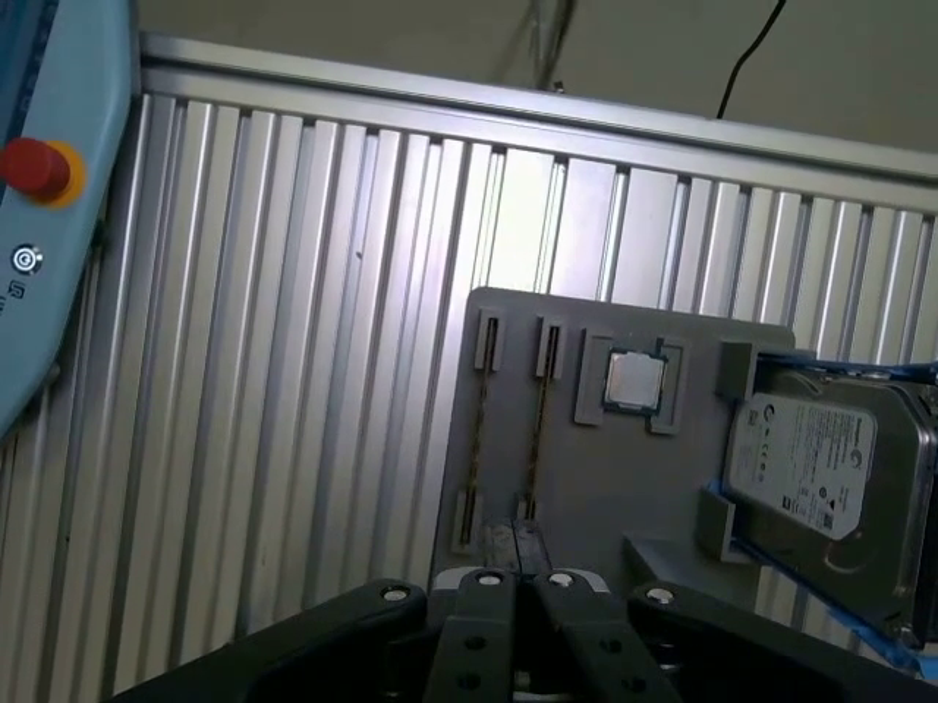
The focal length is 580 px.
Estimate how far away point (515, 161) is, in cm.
35.9
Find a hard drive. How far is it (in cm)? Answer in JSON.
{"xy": [828, 476], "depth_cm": 26.2}
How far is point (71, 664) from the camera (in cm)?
36.6
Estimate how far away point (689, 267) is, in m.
0.362
